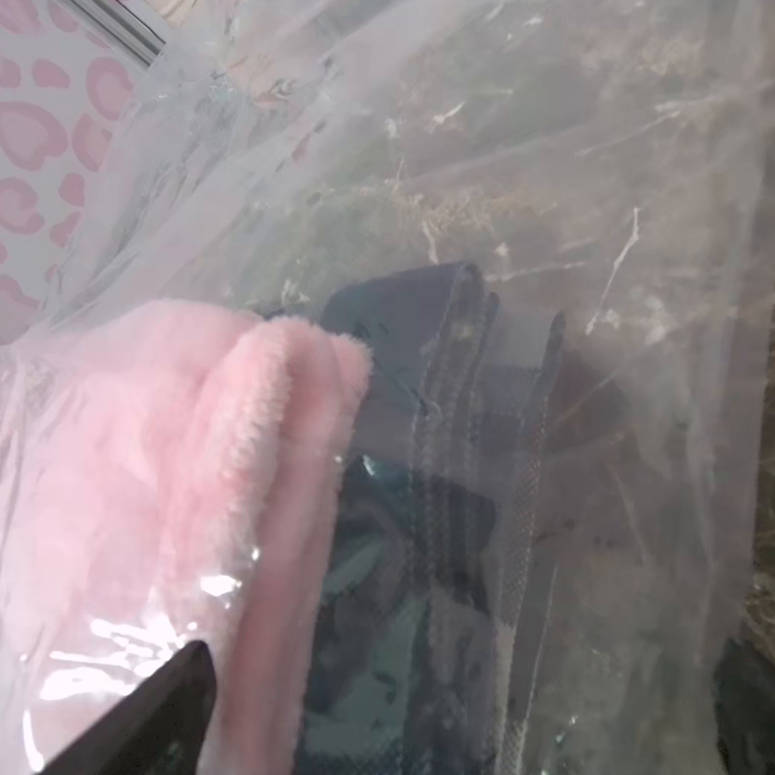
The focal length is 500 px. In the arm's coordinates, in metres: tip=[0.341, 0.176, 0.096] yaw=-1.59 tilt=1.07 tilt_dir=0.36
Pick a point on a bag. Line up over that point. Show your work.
Bag: at (526, 128)
Going straight down, the gripper lands at: (618, 669)
Error right in the image: about -0.012 m
Error up in the image: about 0.236 m
Image right, in the arm's axes = (cos(yaw), sin(yaw)) = (cos(-1.59), sin(-1.59)) = (-0.019, -1.000)
Image up, in the arm's axes = (-sin(yaw), cos(yaw)) = (1.000, -0.019)
Move = error right * image right + error up * image up = -0.012 * (-0.019, -1.000) + 0.236 * (1.000, -0.019) = (0.236, 0.008) m
Target = tip + move = (0.341, 0.176) + (0.236, 0.008) = (0.577, 0.184) m
Distance to move = sqrt(0.236^2 + 0.008^2) = 0.236 m
Lined up before the move (within 0.02 m)? 0.236 >= 0.02, so no
